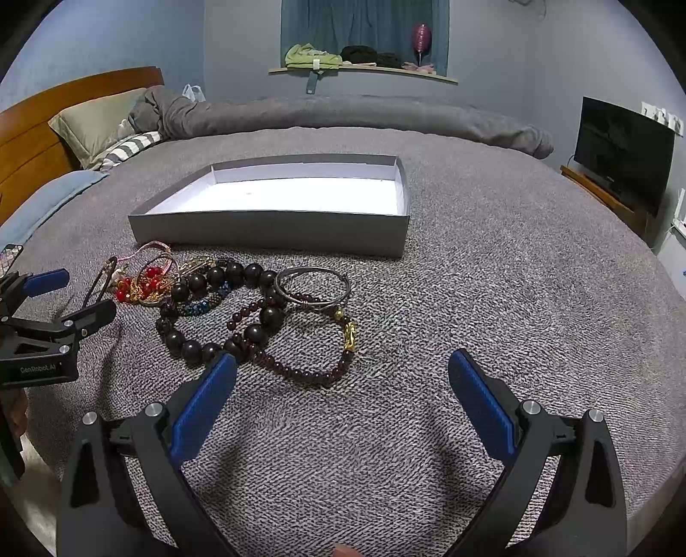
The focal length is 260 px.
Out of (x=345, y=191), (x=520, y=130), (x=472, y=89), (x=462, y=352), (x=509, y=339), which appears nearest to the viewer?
(x=462, y=352)

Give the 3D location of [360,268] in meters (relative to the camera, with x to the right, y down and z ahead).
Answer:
(0.015, -0.009, 0.189)

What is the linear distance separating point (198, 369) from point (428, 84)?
8.065 feet

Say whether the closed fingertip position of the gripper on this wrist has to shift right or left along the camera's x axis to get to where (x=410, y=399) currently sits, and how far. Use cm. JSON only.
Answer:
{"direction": "right", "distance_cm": 3.8}

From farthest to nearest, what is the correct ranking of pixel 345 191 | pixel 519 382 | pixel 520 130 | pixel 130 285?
1. pixel 520 130
2. pixel 345 191
3. pixel 130 285
4. pixel 519 382

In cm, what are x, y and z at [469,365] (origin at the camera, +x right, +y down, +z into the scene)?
(5.2, 3.3, 9.2)

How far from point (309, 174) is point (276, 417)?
0.32 meters

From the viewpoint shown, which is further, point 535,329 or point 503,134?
point 503,134

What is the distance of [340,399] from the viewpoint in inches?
5.20

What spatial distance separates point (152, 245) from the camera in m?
0.23

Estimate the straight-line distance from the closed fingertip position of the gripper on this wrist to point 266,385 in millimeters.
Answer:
47

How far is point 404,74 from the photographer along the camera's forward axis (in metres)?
1.66

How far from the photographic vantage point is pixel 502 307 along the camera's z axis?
162mm

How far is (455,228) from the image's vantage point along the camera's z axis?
0.24 meters

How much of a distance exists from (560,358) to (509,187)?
0.35 meters

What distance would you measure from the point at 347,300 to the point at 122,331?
0.17 meters

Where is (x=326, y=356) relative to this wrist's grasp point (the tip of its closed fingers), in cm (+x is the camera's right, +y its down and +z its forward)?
(-0.9, 0.6, 1.5)

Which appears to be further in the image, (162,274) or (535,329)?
(162,274)

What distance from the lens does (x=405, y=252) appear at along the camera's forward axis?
207 millimetres

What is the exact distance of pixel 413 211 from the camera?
10.49 inches

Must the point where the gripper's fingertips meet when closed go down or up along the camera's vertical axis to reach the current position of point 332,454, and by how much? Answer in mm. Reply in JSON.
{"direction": "down", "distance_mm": 51}

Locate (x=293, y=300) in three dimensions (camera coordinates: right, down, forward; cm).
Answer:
(-2.7, 1.1, 15.3)

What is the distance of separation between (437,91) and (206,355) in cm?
245.8

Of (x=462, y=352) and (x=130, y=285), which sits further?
(x=130, y=285)

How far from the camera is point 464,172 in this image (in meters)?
0.41

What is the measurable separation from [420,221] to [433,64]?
2451mm

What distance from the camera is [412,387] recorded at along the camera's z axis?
134 millimetres
